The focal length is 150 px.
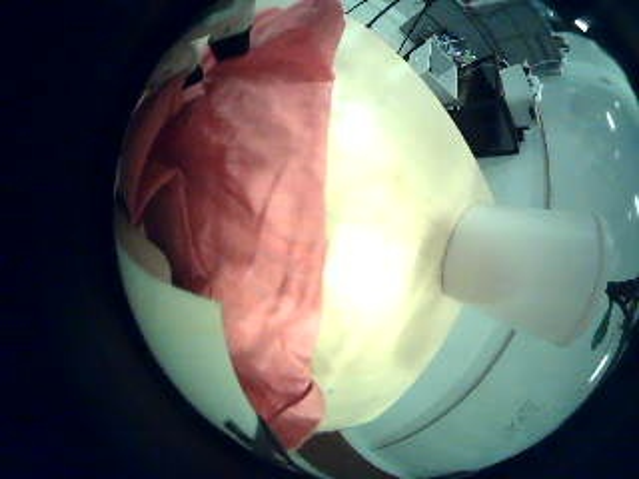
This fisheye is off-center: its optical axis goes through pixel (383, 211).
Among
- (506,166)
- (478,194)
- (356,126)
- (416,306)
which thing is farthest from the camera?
(506,166)

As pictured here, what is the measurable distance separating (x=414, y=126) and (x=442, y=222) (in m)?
0.119

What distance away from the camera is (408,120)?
13.7 cm

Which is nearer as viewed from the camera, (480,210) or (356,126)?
(356,126)

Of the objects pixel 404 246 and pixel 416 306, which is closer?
pixel 404 246

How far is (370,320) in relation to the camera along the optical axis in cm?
13.5

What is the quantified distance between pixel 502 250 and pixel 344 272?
16.7 cm

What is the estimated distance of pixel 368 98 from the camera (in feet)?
0.362

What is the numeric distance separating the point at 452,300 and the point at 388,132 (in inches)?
11.45

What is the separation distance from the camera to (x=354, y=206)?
0.377 ft

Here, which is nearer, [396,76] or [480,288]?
[396,76]

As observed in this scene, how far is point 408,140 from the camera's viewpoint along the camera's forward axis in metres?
0.139

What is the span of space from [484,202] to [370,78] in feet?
0.946

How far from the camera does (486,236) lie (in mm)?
159

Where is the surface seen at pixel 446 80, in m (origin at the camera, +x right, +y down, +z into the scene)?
(0.440, -0.914, 0.785)

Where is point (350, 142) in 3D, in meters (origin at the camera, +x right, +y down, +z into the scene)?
(-0.025, -0.052, 0.107)

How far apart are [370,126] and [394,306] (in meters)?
0.184

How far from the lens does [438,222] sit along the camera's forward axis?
0.587ft

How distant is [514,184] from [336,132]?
0.969 m

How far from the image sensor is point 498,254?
13.9 cm

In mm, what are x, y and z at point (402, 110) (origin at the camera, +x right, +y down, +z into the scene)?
(19, -100, 131)

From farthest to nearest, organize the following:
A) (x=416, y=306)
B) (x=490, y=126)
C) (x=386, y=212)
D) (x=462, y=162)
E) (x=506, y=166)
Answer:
(x=506, y=166)
(x=490, y=126)
(x=462, y=162)
(x=416, y=306)
(x=386, y=212)

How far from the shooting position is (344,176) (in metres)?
0.108
